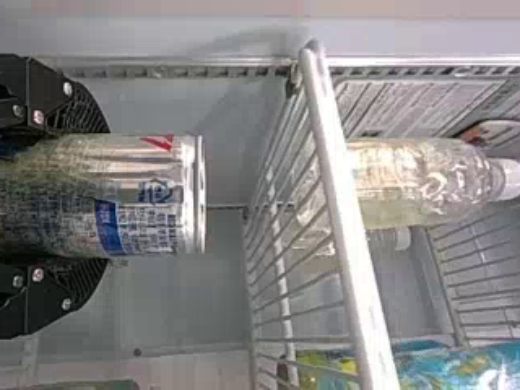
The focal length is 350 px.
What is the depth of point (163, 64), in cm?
23.7
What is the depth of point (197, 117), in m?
0.30
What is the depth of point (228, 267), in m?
0.51
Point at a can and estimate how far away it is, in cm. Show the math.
Location: (78, 195)
Opposite edges: (68, 135), (68, 255)
Apparent size = 255 - 135 = 120 px
Actual size ≈ 4.9 cm
Distance = focal length * actual size / apparent size = 350 * 4.9 / 120 = 14.3 cm
